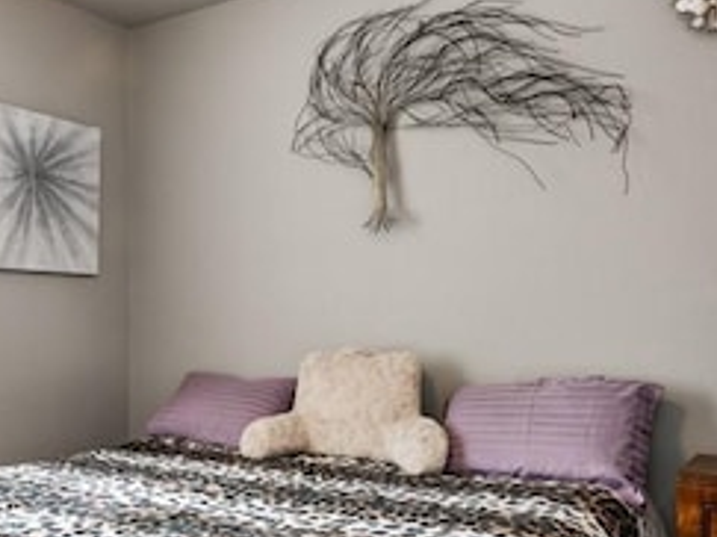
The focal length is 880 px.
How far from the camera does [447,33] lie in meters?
3.69

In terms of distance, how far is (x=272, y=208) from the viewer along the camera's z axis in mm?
3967

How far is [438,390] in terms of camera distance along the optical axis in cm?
356

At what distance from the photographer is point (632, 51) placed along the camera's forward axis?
342cm

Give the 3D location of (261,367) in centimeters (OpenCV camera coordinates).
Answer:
(-44, 44, 392)

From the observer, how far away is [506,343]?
3482 millimetres

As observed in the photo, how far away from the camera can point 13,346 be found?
3545mm

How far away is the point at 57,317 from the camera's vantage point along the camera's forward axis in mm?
3804

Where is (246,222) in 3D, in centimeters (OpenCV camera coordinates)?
(-52, -20, 402)

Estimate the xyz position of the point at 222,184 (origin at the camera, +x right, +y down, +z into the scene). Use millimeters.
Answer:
(-634, -376, 4091)

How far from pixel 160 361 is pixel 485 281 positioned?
1569mm

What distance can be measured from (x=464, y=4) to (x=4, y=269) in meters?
2.05

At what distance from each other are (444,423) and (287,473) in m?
0.65

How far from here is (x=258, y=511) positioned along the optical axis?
225cm

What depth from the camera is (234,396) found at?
3554mm

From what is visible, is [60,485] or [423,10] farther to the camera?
[423,10]

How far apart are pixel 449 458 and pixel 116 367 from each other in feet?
6.02

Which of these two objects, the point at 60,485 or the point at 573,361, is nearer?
the point at 60,485

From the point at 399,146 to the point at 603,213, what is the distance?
0.80 m

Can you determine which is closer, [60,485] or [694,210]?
[60,485]

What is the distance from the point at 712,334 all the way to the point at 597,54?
3.37 feet
